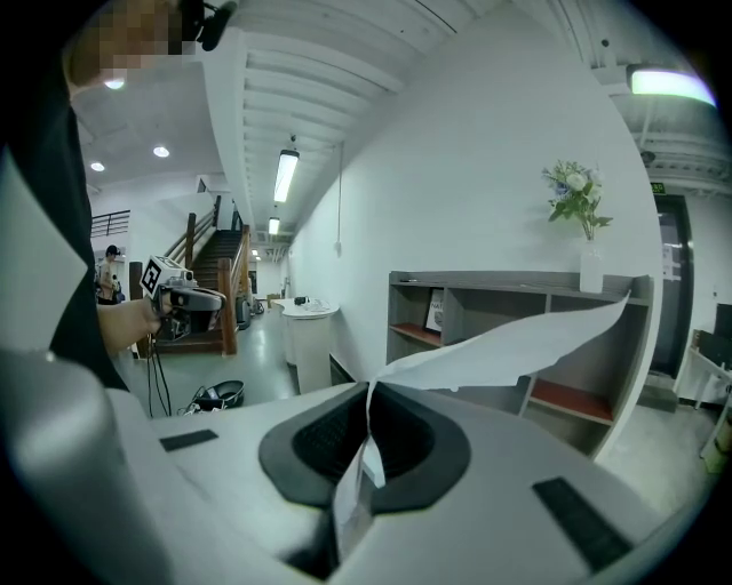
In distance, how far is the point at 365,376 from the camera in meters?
1.335

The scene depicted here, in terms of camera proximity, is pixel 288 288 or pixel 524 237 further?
pixel 288 288

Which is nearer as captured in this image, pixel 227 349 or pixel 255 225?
pixel 227 349

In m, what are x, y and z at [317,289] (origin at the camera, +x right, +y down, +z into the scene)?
(-0.705, -0.076, 2.325)

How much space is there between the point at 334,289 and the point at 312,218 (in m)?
1.425

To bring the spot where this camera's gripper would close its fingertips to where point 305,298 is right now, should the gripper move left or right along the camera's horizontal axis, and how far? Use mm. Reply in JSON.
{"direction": "left", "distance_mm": 598}

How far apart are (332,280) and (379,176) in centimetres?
113.8

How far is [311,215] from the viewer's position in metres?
2.545

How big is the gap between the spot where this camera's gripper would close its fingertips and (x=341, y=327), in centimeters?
163.2

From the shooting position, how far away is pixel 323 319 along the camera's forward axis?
128.4 cm

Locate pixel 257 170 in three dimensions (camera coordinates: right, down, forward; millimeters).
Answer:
(-1602, -1807, 1927)

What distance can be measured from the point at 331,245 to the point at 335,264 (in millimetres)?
268

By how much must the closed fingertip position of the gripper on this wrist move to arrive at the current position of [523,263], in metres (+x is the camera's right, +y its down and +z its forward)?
(0.501, -0.155, 0.331)

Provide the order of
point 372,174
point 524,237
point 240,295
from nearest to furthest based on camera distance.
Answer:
point 524,237, point 372,174, point 240,295

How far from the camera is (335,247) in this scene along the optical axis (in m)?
1.735

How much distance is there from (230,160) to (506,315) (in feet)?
9.126

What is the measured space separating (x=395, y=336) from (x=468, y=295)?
41.4cm

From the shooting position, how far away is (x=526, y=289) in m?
0.350

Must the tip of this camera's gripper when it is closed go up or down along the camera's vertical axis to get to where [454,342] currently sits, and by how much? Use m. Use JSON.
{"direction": "down", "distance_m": 0.126}

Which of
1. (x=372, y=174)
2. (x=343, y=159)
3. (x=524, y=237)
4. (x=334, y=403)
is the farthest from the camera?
(x=343, y=159)

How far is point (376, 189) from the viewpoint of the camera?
1.098m

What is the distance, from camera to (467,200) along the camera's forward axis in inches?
22.85

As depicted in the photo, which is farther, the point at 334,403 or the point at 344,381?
the point at 344,381

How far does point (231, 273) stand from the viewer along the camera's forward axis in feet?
7.453

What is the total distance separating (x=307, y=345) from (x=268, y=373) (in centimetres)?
86.6

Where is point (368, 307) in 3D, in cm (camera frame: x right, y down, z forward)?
(0.3, 9.4, 125.4)

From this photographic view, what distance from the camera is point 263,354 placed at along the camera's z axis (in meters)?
2.054
